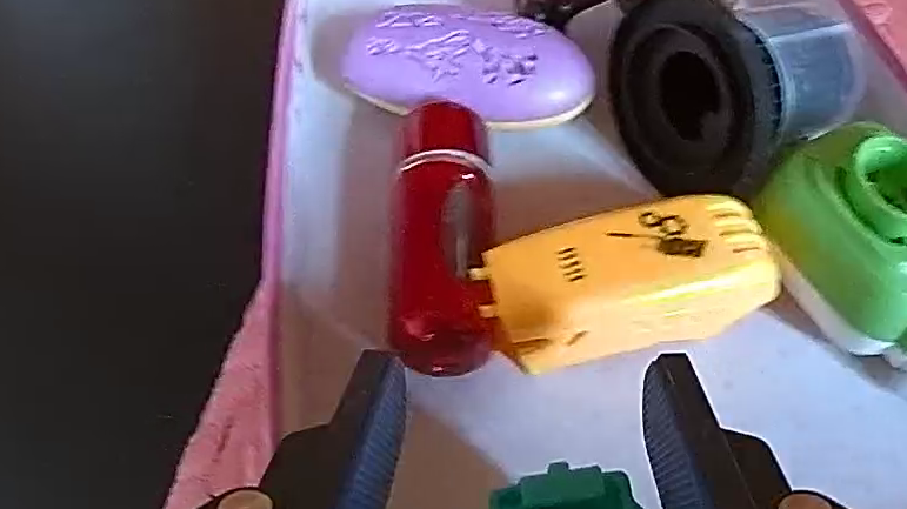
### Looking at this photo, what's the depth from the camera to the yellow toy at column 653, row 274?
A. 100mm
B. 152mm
B

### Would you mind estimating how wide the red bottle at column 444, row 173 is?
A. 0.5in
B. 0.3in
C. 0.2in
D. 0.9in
D

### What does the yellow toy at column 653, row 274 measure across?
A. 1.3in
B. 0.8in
A

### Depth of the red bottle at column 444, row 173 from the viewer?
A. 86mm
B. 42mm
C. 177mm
C

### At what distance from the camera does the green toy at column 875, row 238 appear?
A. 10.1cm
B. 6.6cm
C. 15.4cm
C

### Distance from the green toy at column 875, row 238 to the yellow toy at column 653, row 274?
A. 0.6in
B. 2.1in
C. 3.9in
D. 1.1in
B

